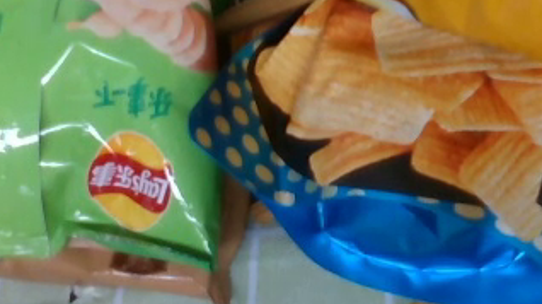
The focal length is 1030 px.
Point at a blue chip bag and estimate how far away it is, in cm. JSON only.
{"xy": [391, 228], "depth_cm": 30.3}
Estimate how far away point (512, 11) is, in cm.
24.3
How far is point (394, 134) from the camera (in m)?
0.287
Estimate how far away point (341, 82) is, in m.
0.303
